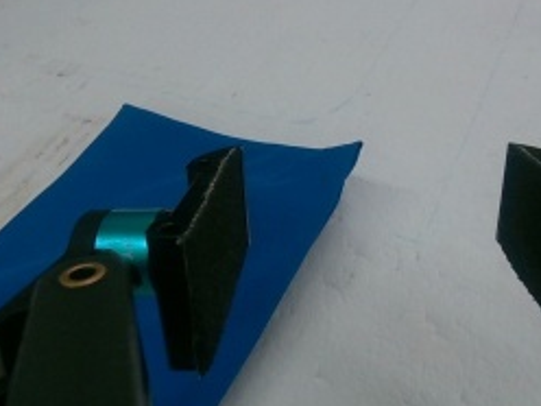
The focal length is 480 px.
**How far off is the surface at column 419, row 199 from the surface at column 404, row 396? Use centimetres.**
9.0 centimetres

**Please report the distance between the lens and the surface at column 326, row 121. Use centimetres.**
26.9 centimetres

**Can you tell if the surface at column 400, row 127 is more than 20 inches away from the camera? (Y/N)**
N

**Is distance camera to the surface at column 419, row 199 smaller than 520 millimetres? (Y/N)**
Y

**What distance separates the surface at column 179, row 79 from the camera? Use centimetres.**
33.3 centimetres

